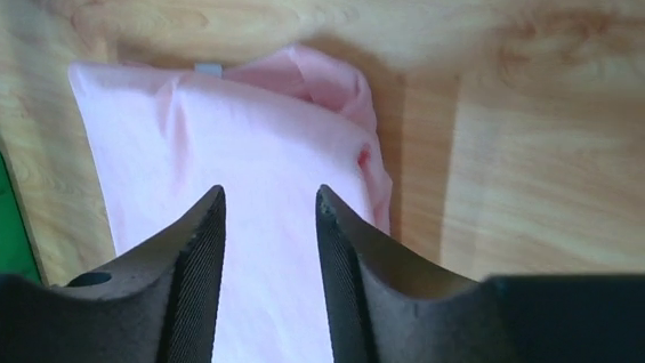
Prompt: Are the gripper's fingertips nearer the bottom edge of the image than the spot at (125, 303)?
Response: No

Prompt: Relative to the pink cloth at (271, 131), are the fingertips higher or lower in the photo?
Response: Lower

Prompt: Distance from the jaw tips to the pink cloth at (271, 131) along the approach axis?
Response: 5.0cm

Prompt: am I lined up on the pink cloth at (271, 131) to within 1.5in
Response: Yes

